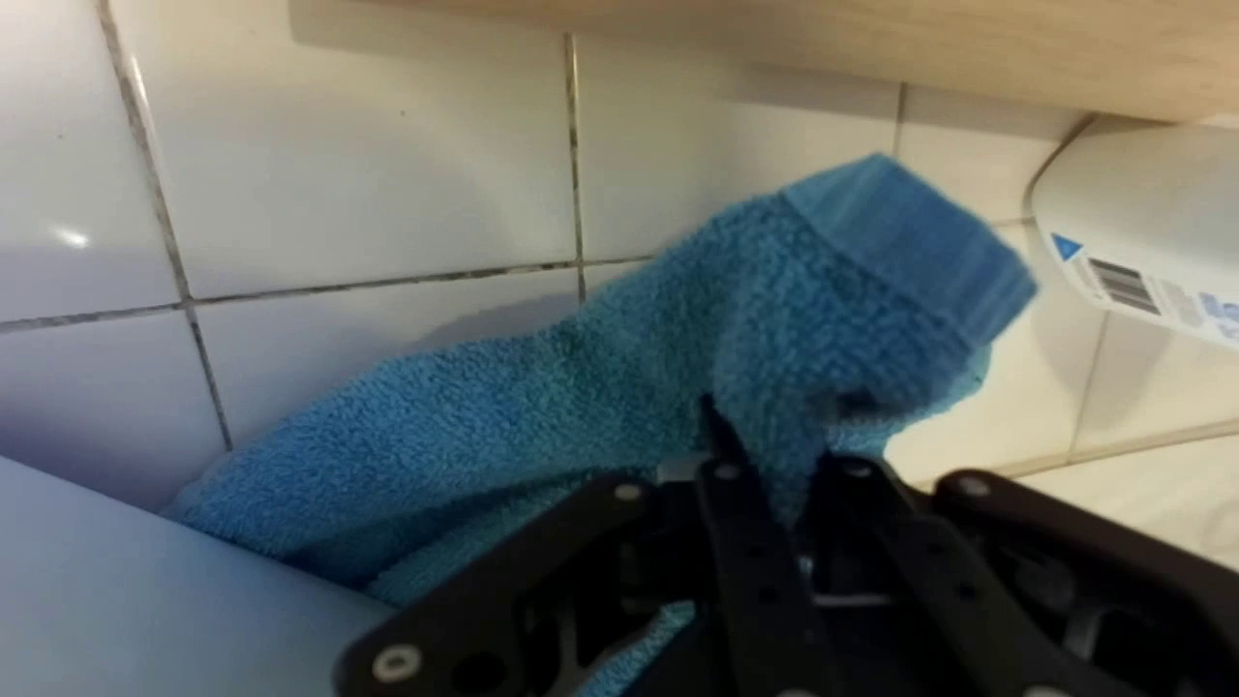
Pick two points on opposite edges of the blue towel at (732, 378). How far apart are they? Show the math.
True span ≈ 20.8 cm
Edges: (304, 570), (1015, 252)
Span in pixels = √((1015 - 304)² + (570 - 252)²) = 779 px
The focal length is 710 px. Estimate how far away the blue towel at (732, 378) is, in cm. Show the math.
Depth = focal length × true span / span in pixels = 710 × 20.8 / 779 = 19.0 cm
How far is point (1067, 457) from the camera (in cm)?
33.4
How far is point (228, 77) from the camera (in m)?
0.182
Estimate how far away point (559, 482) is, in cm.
21.6
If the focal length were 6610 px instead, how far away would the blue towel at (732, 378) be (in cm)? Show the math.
Depth = focal length × true span / span in pixels = 6610 × 20.8 / 779 = 176.5 cm
